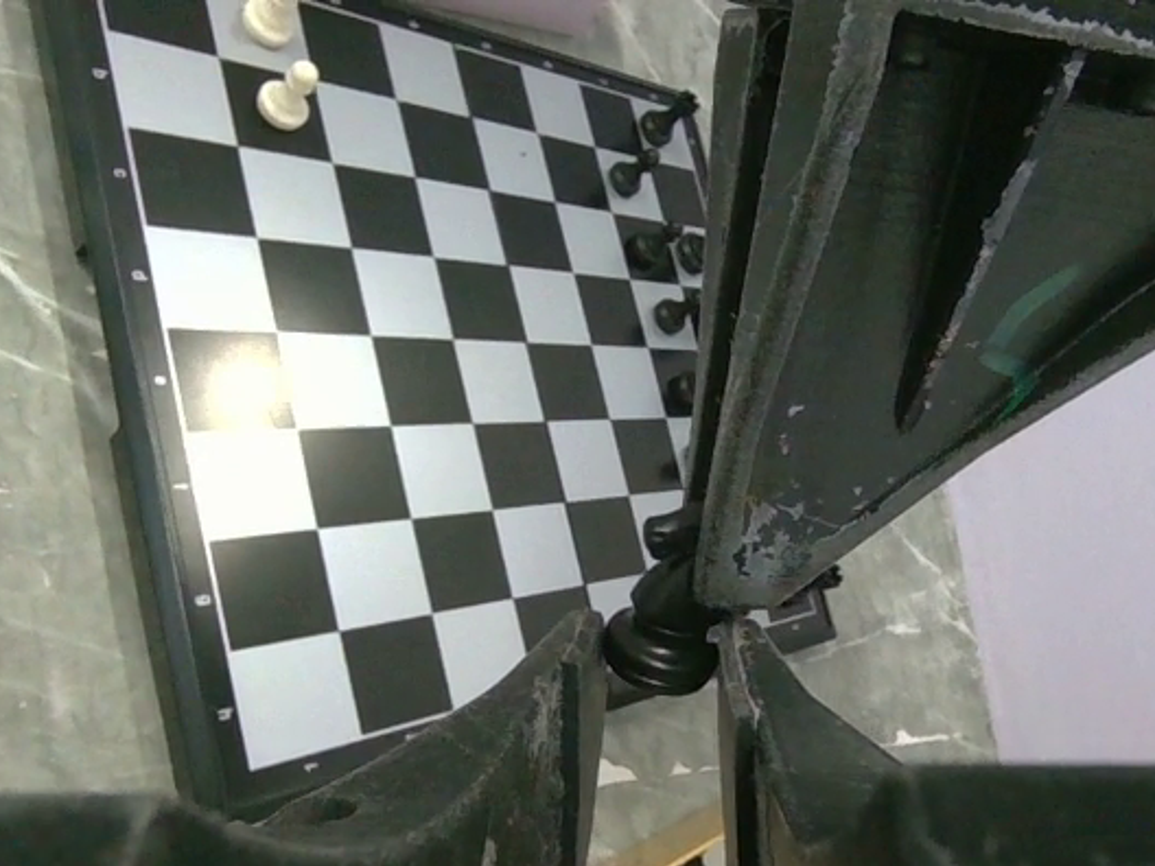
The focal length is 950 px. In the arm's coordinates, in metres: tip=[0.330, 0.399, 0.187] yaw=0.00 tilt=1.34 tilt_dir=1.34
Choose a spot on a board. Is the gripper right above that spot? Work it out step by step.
Board: at (403, 436)
Where the gripper would land: (658, 639)
Offset right in the image ≈ 0.029 m (as if seen from straight overhead; perspective puts the point's pixel left of the landing spot)
Offset up in the image ≈ 0.104 m
Image right, in the arm's axes = (cos(yaw), sin(yaw)) = (cos(0.00), sin(0.00)) = (1.000, 0.000)
Image up, in the arm's axes = (-sin(yaw), cos(yaw)) = (0.000, 1.000)
Move = offset right × image right + offset up × image up = 0.029 × (1.000, 0.000) + 0.104 × (0.000, 1.000) = (0.029, 0.104) m
New position = tip + move = (0.330, 0.399) + (0.029, 0.104) = (0.359, 0.503) m
Length of the move = √(0.029² + 0.104²) = 0.108 m
Lined up (within 0.02 m)? 0.108 ≥ 0.02, so no
